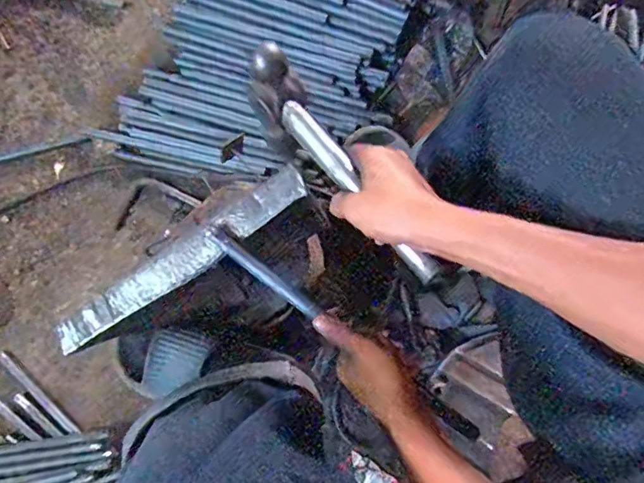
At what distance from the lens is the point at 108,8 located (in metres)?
0.968

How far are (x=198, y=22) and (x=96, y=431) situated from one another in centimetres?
71.2

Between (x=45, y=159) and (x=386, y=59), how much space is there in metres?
0.633

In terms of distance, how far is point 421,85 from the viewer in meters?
0.905

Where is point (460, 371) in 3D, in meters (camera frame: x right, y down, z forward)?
(0.213, 0.200, 0.779)

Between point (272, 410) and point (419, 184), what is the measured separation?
0.332 meters

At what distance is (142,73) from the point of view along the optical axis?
3.047ft

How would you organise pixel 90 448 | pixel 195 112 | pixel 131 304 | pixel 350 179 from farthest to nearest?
pixel 195 112, pixel 90 448, pixel 131 304, pixel 350 179

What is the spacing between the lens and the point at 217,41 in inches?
34.91

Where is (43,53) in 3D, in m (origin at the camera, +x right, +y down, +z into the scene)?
(-0.523, -0.354, 0.951)

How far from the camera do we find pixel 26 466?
81.5 centimetres

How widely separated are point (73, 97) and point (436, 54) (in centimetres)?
66.5

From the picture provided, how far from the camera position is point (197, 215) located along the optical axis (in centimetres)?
68.7

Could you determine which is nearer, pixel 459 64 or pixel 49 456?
pixel 49 456

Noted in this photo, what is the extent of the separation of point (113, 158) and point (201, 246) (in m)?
0.485

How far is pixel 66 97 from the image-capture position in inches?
36.69

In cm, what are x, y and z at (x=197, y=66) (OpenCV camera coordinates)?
(-22.2, -31.3, 90.2)

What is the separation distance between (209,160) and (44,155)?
1.006 feet

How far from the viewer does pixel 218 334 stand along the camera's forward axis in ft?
2.077

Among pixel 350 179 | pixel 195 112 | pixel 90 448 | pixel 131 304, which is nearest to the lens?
pixel 350 179

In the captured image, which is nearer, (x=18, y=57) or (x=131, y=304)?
(x=131, y=304)

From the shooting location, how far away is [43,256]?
2.896 ft

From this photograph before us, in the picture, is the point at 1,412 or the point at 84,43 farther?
the point at 84,43
